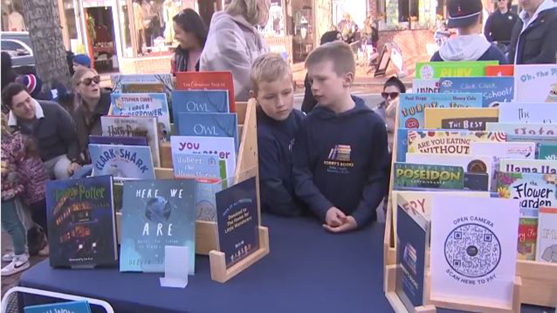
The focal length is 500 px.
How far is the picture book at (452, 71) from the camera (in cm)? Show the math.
Edge pixels: (415, 69), (498, 65)
True size ≈ 33.2 cm
Size in pixels = sqrt((498 - 415)^2 + (69 - 65)^2) = 83 px
Depth = focal length * true size / size in pixels = 500 * 33.2 / 83 = 200.0 cm
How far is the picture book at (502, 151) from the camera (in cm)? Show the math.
Edge pixels: (470, 150), (535, 150)
True size ≈ 18.1 cm
Size in pixels = 535 - 470 = 65 px
Depth = focal length * true size / size in pixels = 500 * 18.1 / 65 = 139.2 cm
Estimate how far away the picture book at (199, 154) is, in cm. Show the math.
Edge pixels: (171, 156), (236, 158)
True size ≈ 21.1 cm
Size in pixels = sqrt((236 - 171)^2 + (158 - 156)^2) = 65 px
Depth = focal length * true size / size in pixels = 500 * 21.1 / 65 = 162.3 cm
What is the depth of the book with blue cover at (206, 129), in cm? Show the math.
Edge pixels: (175, 131), (238, 131)
True size ≈ 20.9 cm
Size in pixels = 238 - 175 = 63 px
Depth = focal length * true size / size in pixels = 500 * 20.9 / 63 = 165.9 cm
